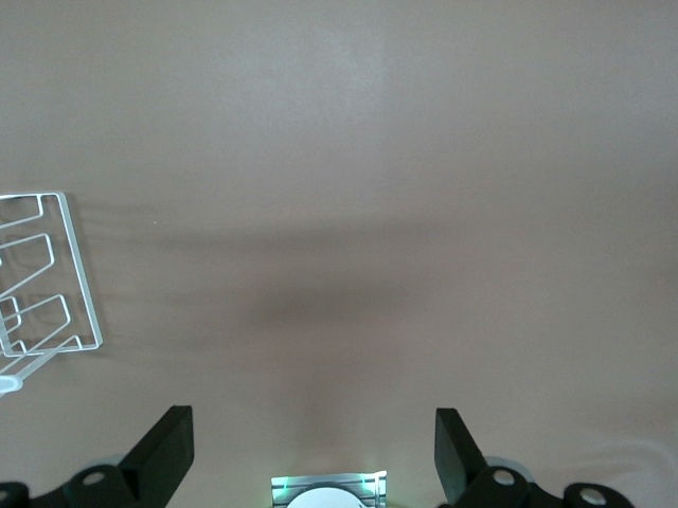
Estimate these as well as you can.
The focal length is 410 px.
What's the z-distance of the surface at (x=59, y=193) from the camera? Roughly 54.0 centimetres.
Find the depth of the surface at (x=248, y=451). Roughly 67.6 centimetres.
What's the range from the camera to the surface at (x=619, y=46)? Roughly 52.8 centimetres.
